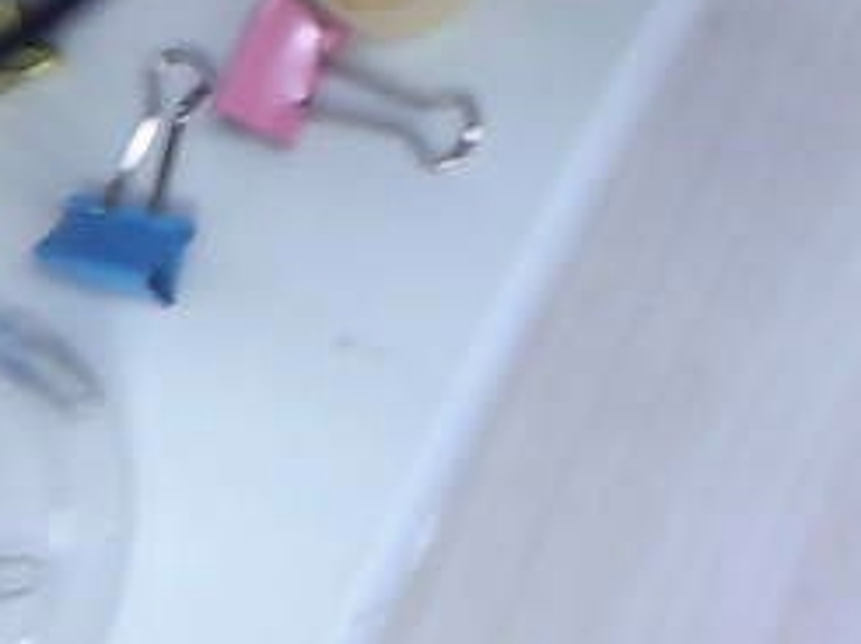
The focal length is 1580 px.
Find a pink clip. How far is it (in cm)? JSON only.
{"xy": [267, 92], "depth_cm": 29.2}
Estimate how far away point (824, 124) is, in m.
0.33
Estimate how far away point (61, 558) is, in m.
0.29
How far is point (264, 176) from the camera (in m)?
0.30
